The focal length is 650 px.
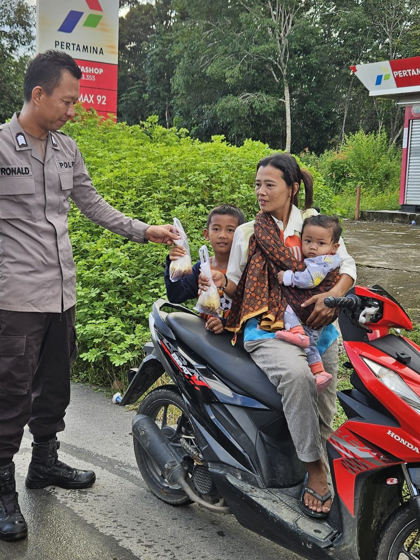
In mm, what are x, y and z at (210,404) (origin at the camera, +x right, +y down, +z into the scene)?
(1, 555, 2979)

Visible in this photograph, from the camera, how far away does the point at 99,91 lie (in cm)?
1486

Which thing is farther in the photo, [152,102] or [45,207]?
[152,102]

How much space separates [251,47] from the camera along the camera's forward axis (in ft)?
95.5

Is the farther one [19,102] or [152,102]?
[152,102]

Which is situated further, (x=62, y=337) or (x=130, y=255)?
(x=130, y=255)

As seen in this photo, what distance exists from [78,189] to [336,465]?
1.90m

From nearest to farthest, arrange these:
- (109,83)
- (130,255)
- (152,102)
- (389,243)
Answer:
(130,255) → (389,243) → (109,83) → (152,102)

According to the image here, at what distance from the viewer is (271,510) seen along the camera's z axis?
8.78 feet

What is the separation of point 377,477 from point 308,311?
77cm

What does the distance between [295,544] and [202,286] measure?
1177 mm

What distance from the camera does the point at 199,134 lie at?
111 feet

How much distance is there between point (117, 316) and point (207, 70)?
26.3 m

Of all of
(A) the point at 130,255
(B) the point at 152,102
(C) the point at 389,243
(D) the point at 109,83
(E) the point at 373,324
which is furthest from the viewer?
(B) the point at 152,102

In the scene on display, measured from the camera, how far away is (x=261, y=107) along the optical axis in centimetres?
2920

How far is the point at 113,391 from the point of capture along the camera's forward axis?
5.28 meters

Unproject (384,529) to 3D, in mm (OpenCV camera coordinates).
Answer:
(616, 878, 2378)

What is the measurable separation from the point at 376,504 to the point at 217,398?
2.65ft

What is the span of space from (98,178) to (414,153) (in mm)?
9573

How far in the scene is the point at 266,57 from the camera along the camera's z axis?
29.6 metres

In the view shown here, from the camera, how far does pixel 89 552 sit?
114 inches

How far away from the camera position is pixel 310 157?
21.8 m

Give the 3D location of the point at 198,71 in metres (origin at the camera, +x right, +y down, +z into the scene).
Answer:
(-0.57, -10.34, 31.70)
